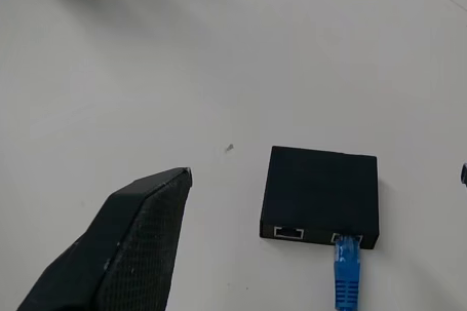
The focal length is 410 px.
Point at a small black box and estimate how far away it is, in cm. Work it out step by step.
Pixel: (320, 198)
Edges: (265, 191), (377, 203)
Apparent size = √((377 − 265)² + (203 − 191)²) = 113 px
Physical size ≈ 5.3 cm
Distance = focal length × physical size / apparent size = 410 × 5.3 / 113 = 19.2 cm
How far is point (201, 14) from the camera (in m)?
0.305
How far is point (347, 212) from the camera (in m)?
0.186
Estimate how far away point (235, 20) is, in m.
0.302
